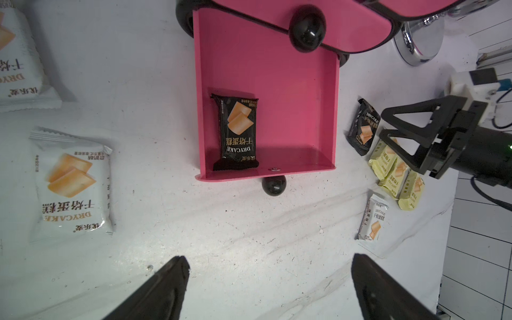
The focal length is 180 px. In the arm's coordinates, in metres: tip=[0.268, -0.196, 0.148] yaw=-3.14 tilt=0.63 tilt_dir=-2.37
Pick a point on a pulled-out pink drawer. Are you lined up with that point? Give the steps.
Pulled-out pink drawer: at (200, 116)
Where the gripper would land if lowered vertically: (210, 200)
Offset right in the picture ≈ -0.016 m
Offset up in the picture ≈ 0.085 m
Picture right, in the arm's axes = (cos(yaw), sin(yaw)) = (cos(-3.14), sin(-3.14)) = (-1.000, -0.002)
Picture up, in the arm's axes = (-sin(yaw), cos(yaw)) = (0.002, -1.000)
Move = offset right × picture right + offset up × picture up = -0.016 × (-1.000, -0.002) + 0.085 × (0.002, -1.000) = (0.016, -0.085) m
Goal = tip + move = (0.268, -0.196) + (0.016, -0.085) = (0.284, -0.281) m
Distance to move = √(0.016² + (-0.085)²) = 0.086 m
Lined up (within 0.02 m)? 0.086 ≥ 0.02, so no
